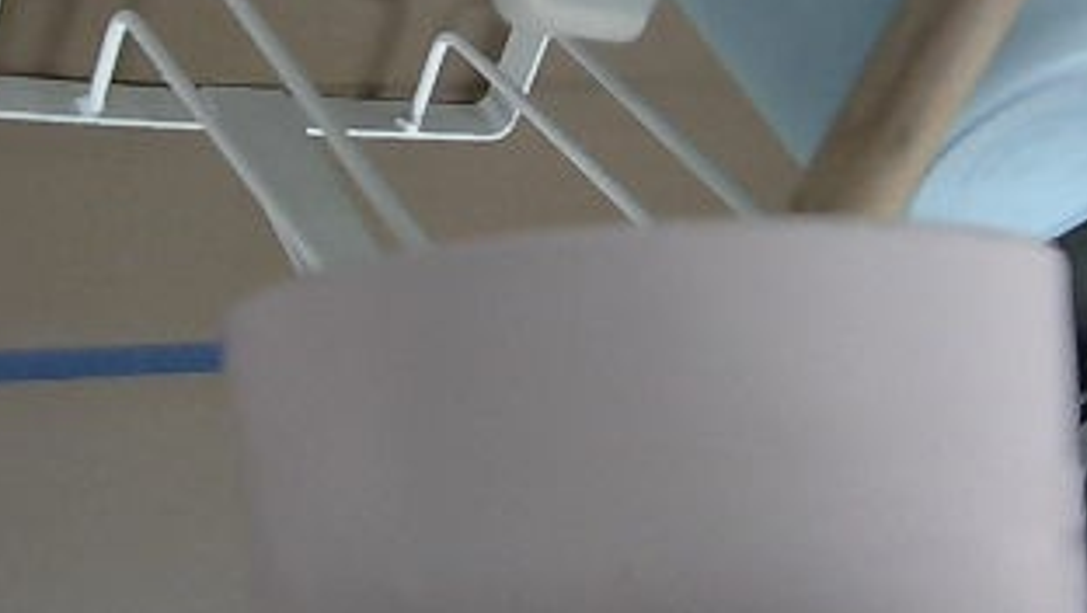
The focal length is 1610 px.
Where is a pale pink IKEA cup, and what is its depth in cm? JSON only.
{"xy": [670, 586], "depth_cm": 8.4}
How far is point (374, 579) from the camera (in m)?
0.09
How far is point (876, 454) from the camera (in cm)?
8.7
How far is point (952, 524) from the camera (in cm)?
8.9
